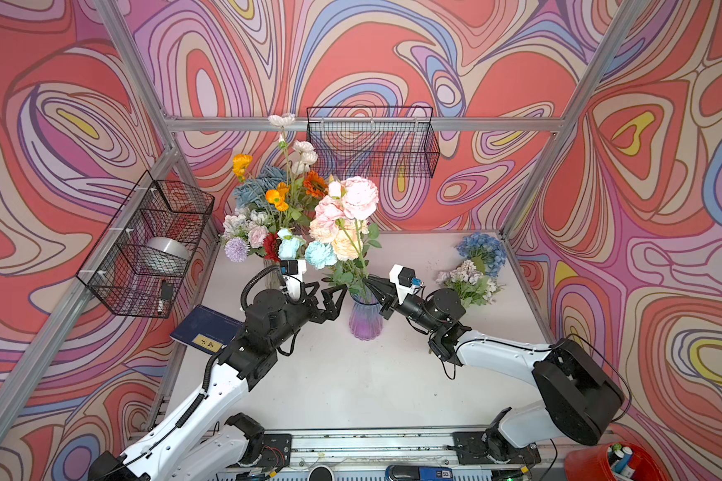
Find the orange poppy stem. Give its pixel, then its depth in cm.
(276, 196), 72.3 cm
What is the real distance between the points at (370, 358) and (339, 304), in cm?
33.0
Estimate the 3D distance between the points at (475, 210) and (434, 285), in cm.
38.7
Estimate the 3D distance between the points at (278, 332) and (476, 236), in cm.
81.9
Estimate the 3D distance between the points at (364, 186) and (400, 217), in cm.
75.4
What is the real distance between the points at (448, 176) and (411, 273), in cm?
62.9
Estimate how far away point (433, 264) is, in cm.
114.7
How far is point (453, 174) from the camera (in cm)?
109.4
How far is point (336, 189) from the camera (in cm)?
48.4
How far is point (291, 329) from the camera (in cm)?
61.3
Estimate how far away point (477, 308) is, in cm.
98.3
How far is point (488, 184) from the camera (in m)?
1.13
